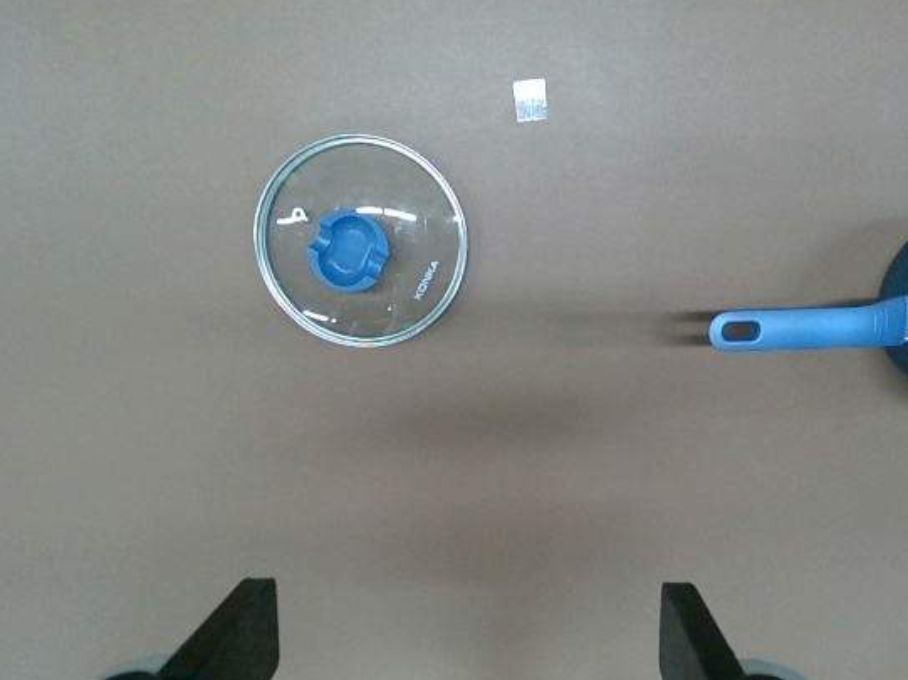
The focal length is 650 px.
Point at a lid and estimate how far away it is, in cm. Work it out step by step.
Location: (360, 262)
Opposite edges: (255, 240), (467, 240)
Span in pixels = 467 − 255 = 212 px
True span ≈ 17.1 cm
Distance = focal length × true span / span in pixels = 650 × 17.1 / 212 = 52.4 cm
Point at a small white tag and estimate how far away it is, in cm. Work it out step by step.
Location: (532, 101)
Opposite edges: (528, 79), (532, 121)
Span in pixels = √((532 − 528)² + (121 − 79)²) = 42 px
True span ≈ 3.2 cm
Distance = focal length × true span / span in pixels = 650 × 3.2 / 42 = 49.5 cm
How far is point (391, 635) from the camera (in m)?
0.63
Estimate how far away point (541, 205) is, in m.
0.53
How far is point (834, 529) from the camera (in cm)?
61.1
